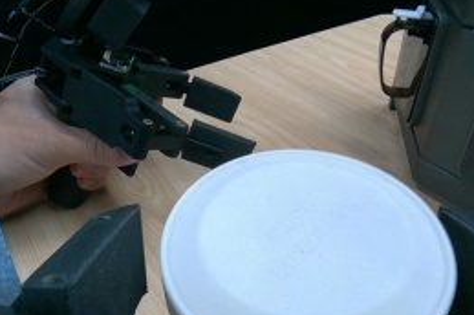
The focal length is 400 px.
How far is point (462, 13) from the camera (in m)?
0.191
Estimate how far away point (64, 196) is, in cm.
24.6
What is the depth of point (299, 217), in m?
0.067
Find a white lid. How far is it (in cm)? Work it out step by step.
Position in the image: (310, 253)
Opposite edges: (161, 262), (452, 262)
Span in pixels = 452 − 161 = 291 px
Actual span ≈ 4.2 cm
Depth = focal length × actual span ÷ span in pixels = 400 × 4.2 ÷ 291 = 5.8 cm
